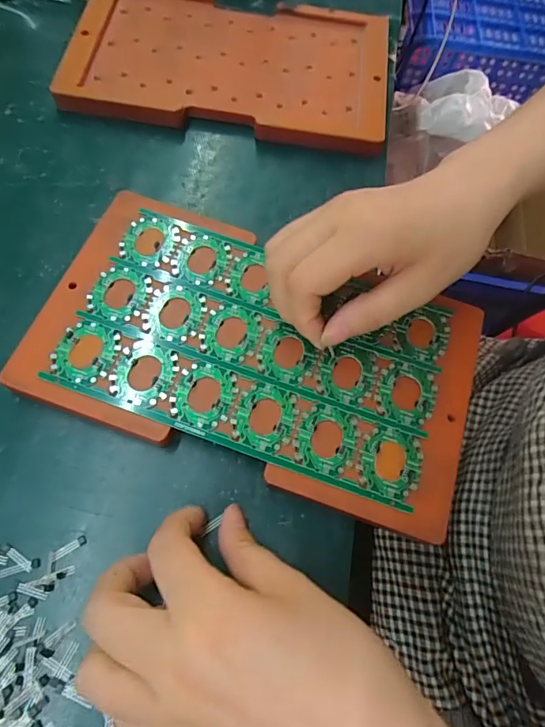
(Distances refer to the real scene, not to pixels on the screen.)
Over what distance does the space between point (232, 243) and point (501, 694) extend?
1.029ft

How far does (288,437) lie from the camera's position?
23.9cm

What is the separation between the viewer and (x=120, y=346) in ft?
0.824

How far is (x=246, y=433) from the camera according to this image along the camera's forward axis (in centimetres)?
23.9

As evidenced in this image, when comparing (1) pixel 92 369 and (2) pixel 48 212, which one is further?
(2) pixel 48 212

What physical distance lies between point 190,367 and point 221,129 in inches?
7.95

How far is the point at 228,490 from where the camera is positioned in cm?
24.3

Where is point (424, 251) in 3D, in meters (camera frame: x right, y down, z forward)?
(0.072, -0.053, 0.216)

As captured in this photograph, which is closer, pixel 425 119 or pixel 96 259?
pixel 96 259

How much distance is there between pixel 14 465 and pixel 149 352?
0.290ft

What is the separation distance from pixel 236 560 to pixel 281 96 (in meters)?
0.317

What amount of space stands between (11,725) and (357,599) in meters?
0.209

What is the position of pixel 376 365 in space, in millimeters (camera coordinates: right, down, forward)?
(58, 1, 259)

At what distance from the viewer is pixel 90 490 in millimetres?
238

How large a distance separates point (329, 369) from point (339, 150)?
180 mm

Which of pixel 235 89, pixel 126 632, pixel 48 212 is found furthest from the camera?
pixel 235 89

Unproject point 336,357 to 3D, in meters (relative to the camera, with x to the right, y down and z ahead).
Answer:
(0.036, -0.003, 0.258)

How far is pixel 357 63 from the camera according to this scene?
1.166ft

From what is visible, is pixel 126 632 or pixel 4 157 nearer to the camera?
pixel 126 632

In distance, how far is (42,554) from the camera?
225mm

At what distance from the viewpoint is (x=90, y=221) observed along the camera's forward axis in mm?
299

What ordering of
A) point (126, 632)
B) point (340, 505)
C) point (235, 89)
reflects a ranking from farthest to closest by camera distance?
point (235, 89)
point (340, 505)
point (126, 632)

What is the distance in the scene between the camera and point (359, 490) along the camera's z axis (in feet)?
0.761
